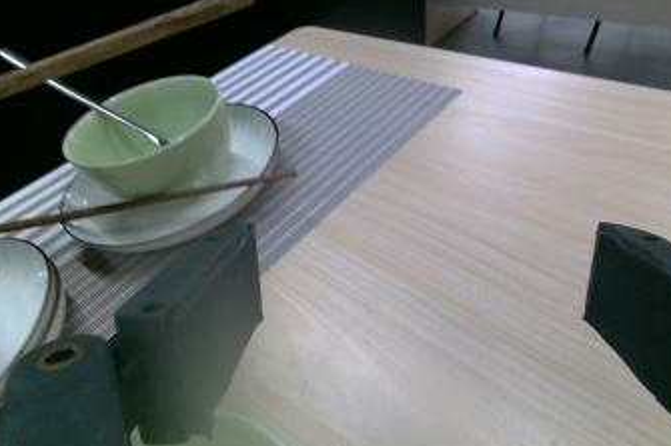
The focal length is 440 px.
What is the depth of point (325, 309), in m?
0.271
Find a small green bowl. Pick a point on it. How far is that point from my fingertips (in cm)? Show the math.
Where the fingertips would meet: pixel (419, 244), depth: about 11.2 cm
Small green bowl: pixel (175, 105), depth: about 37.6 cm
Ahead = object depth - fingertip depth = 37.6 - 11.2 = 26.4 cm
Right of the fingertips: about -19.1 cm
Down from the fingertips: about -10.5 cm
Total distance = sqrt(ahead^2 + right^2 + down^2) = sqrt(26.4^2 + (-19.1)^2 + (-10.5)^2) = 34.2 cm
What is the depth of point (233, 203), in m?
0.309
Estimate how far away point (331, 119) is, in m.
0.425
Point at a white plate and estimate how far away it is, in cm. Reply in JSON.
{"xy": [175, 215], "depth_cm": 33.6}
